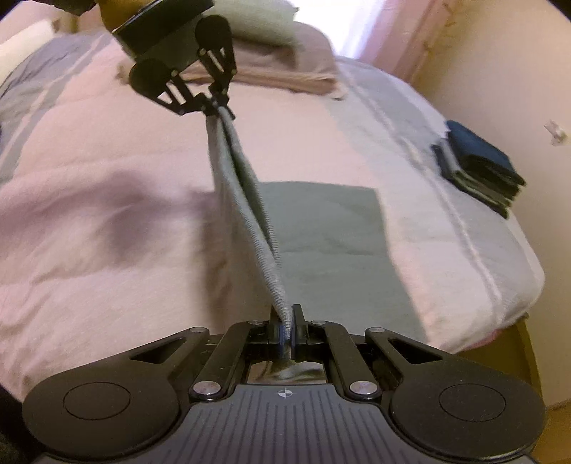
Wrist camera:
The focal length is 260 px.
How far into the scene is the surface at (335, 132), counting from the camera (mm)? 650 mm.
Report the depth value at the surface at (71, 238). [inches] It's 12.4 in away.
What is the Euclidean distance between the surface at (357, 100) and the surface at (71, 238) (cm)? It's about 97.0 cm.
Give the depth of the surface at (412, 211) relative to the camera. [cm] Roughly 54.1 cm from the viewpoint.
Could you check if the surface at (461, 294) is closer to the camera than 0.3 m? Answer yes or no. no
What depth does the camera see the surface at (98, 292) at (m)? The surface at (98, 292) sits about 0.290 m away.
